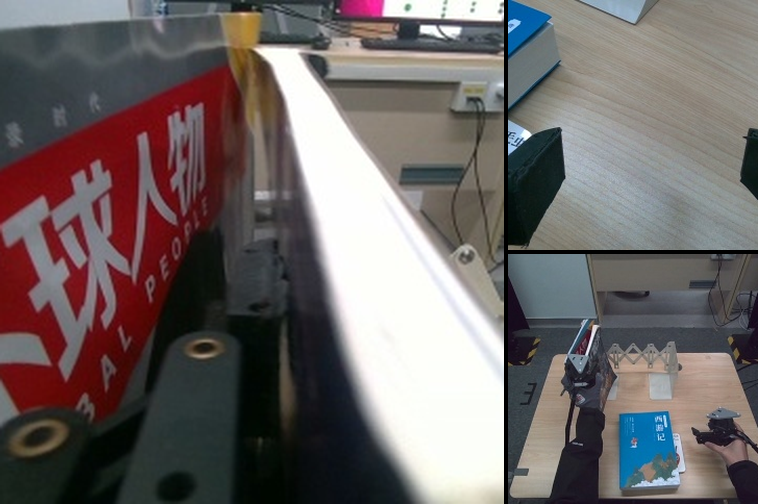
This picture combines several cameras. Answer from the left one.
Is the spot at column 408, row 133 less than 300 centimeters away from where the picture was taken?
yes
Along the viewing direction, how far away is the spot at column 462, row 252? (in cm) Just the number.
26.6
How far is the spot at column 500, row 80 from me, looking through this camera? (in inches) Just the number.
52.9
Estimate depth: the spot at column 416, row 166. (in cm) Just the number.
148.3
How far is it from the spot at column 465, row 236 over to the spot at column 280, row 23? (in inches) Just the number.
44.2
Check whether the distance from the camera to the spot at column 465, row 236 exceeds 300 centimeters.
no
